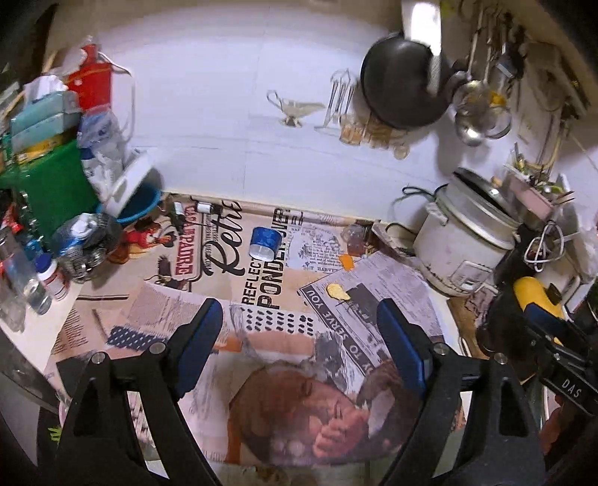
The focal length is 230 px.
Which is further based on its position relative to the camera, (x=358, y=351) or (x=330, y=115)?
(x=330, y=115)

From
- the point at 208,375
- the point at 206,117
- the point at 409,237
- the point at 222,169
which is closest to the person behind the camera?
the point at 208,375

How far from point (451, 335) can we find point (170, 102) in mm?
817

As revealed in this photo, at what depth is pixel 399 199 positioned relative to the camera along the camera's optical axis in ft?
1.893

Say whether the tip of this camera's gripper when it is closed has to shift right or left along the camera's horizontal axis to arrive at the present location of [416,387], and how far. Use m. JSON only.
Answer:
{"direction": "right", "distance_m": 0.041}

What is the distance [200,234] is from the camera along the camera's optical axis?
1.609ft

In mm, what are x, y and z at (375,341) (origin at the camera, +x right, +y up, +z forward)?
(135, -177, 365)

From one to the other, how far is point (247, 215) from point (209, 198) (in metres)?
0.110

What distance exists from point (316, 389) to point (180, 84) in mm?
643

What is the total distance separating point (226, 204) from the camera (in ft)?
1.825

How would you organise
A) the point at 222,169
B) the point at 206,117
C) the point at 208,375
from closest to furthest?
the point at 208,375, the point at 206,117, the point at 222,169

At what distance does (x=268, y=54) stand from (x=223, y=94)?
13.2cm

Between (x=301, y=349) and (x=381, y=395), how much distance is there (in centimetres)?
15.3

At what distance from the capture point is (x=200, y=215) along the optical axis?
21.34 inches

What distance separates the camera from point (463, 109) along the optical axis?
35.3 centimetres

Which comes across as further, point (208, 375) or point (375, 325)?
point (375, 325)

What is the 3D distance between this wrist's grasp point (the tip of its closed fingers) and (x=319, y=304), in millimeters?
295

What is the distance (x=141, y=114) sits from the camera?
0.403 m

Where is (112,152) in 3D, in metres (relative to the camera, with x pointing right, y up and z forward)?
(-0.417, 0.199, 0.358)

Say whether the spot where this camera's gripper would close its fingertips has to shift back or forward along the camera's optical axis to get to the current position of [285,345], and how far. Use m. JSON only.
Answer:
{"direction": "forward", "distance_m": 0.205}

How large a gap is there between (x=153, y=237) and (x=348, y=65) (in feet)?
1.869

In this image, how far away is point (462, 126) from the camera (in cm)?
37.6

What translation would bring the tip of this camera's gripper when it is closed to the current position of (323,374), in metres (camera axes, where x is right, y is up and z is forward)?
(0.037, -0.166, 0.175)

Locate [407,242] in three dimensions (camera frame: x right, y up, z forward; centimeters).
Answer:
(30.3, -0.1, 59.7)

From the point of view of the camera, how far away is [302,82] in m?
0.396

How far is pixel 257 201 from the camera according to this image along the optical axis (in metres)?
0.576

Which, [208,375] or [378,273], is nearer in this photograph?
[208,375]
